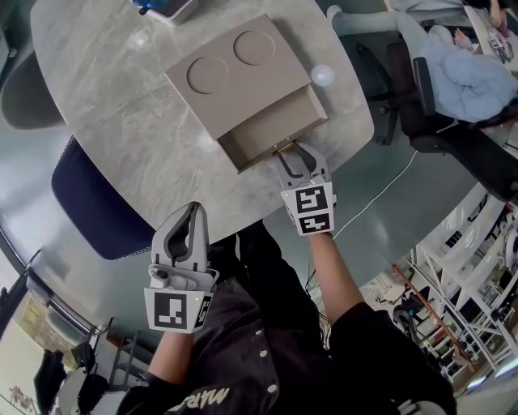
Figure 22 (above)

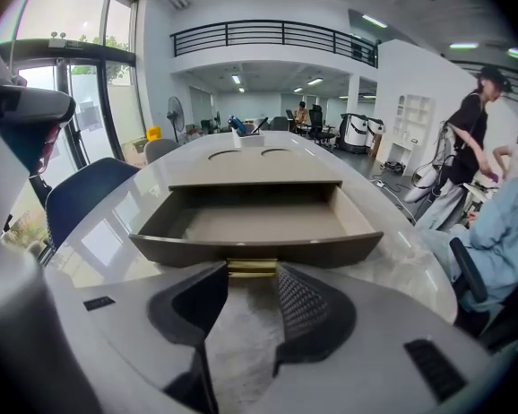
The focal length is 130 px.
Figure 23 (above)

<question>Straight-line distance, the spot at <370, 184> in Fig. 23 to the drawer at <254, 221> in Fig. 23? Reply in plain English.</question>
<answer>Close to 27 centimetres.</answer>
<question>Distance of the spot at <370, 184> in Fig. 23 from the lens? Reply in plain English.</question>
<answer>Approximately 25 centimetres.</answer>
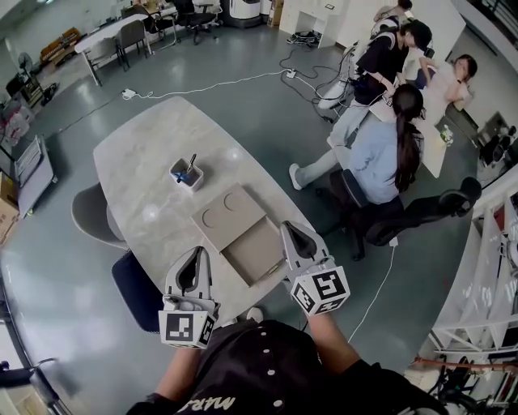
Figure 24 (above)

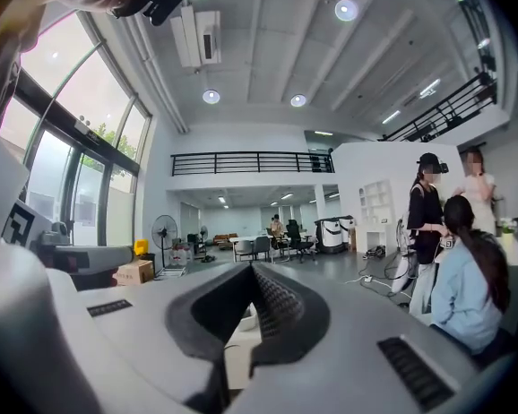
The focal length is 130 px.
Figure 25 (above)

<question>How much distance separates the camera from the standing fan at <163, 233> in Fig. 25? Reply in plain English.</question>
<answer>The depth is 255 centimetres.</answer>
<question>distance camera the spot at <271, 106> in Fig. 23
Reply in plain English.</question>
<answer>545 centimetres or so.</answer>
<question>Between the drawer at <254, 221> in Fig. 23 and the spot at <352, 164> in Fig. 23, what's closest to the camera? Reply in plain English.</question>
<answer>The drawer at <254, 221> in Fig. 23 is nearer the lens.</answer>
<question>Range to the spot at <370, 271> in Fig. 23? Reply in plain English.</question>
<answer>Estimated at 12 centimetres.</answer>
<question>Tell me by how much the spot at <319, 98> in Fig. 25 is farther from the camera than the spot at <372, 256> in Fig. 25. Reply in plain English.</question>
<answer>Roughly 162 centimetres farther from the camera.</answer>
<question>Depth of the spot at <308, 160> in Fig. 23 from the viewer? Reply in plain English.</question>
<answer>About 22 centimetres from the camera.</answer>
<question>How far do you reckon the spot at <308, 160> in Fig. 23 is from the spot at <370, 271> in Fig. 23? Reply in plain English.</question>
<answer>Roughly 19 centimetres in a straight line.</answer>
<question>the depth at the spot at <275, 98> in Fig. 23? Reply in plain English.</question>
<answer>Roughly 521 centimetres from the viewpoint.</answer>
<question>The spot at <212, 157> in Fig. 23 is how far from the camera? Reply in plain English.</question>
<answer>It's 25 centimetres away.</answer>
